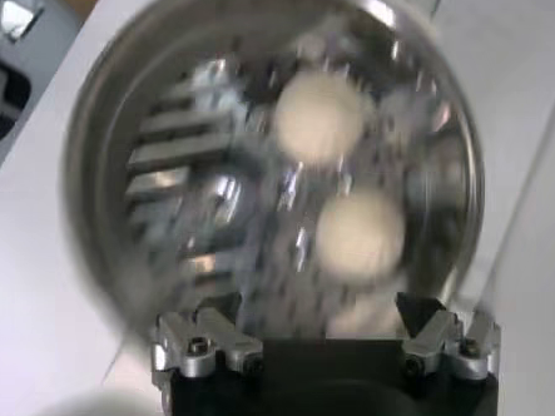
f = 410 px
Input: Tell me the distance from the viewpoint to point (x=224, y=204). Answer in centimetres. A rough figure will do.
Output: around 34 centimetres
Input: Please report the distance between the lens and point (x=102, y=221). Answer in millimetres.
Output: around 306 millimetres
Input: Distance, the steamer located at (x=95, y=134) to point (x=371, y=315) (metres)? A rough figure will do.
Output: around 0.25 metres
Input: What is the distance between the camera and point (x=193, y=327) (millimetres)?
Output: around 164 millimetres
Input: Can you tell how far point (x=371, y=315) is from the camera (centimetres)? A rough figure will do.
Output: around 35 centimetres
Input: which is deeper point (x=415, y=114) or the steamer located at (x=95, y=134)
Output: point (x=415, y=114)
